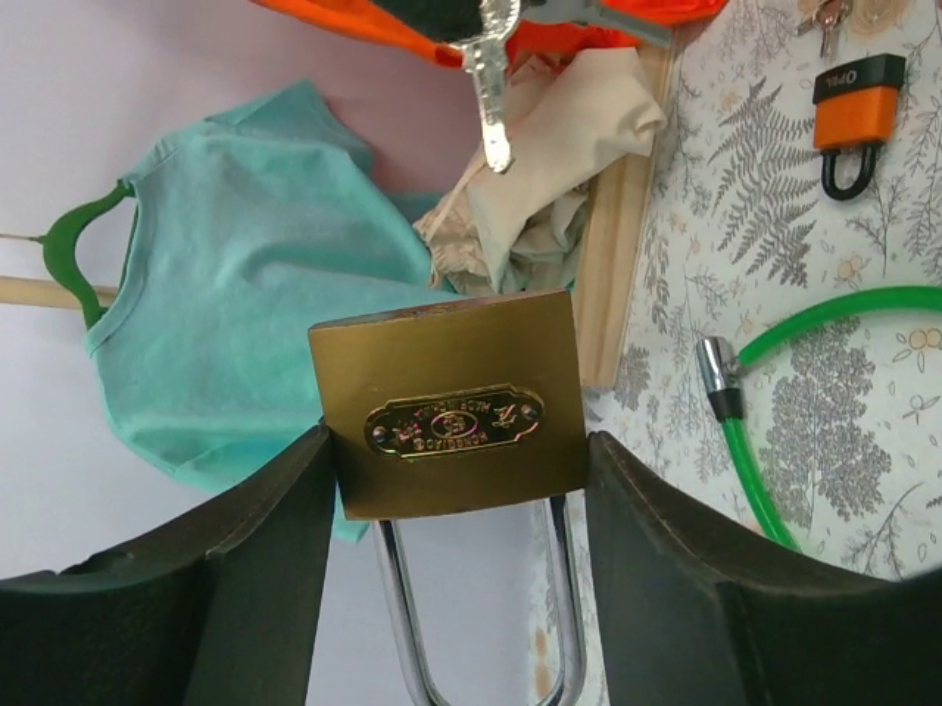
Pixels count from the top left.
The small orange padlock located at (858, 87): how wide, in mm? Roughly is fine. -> Roughly 42 millimeters
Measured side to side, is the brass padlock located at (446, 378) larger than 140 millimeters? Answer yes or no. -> No
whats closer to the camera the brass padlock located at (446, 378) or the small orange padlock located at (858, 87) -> The brass padlock
